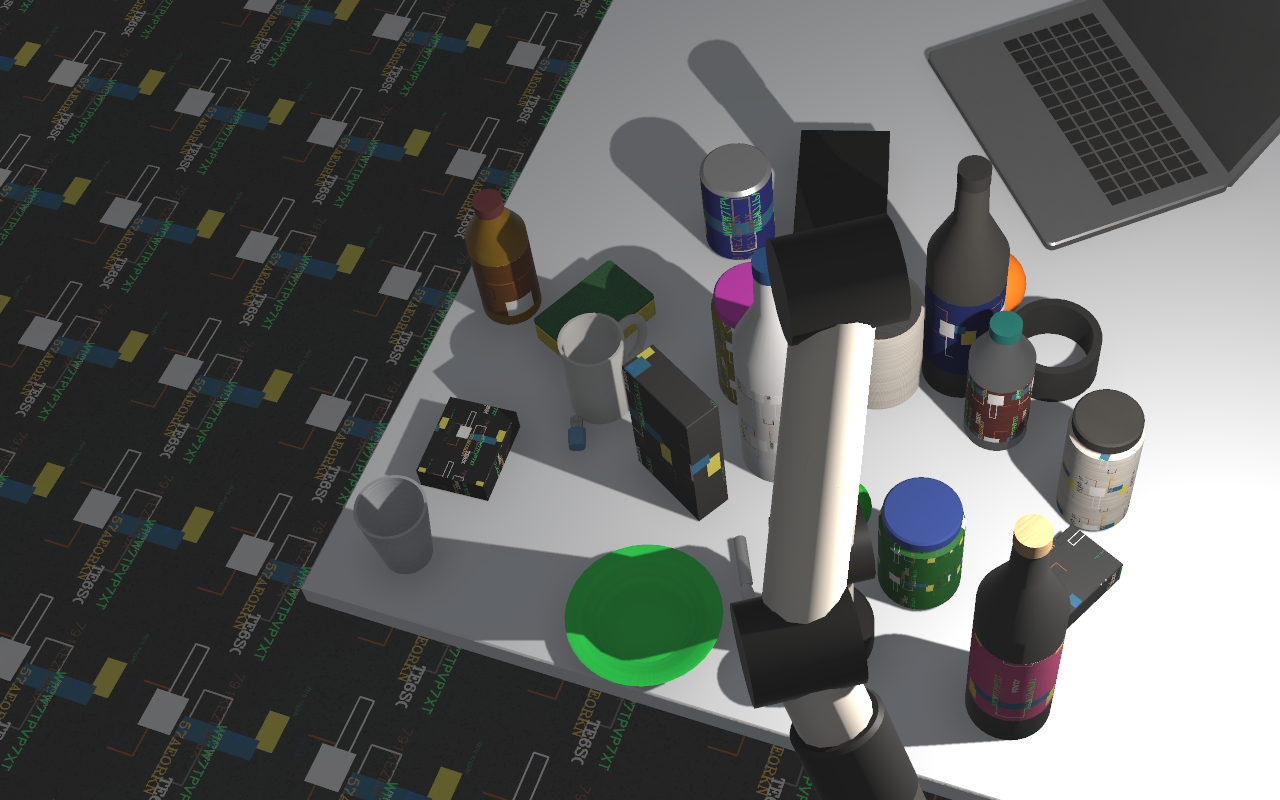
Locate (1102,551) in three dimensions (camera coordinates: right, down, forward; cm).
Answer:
(42.5, 13.9, 170.8)

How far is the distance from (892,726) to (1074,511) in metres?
0.547

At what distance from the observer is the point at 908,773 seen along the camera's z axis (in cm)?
126.5

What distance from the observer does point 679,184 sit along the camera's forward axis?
6.720ft

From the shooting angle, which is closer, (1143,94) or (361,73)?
(1143,94)

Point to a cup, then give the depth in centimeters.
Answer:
(394, 516), 180.3 centimeters

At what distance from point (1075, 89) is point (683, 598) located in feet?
2.471

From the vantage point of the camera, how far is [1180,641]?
5.519 feet

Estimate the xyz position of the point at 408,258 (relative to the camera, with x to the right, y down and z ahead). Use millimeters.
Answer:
(-385, -235, 3088)

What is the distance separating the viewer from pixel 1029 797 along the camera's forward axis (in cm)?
161.3

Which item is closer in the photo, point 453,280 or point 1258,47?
point 1258,47

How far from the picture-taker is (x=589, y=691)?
2.608m

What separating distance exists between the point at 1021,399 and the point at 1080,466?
10.4cm

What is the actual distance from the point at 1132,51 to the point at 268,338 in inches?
59.81

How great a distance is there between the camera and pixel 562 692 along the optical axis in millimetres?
2611

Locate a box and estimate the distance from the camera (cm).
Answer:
[676,432], 169.7 cm

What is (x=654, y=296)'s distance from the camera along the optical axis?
1963 millimetres

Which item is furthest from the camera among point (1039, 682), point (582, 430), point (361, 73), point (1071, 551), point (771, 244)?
point (361, 73)

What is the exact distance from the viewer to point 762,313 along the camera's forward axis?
64.27 inches
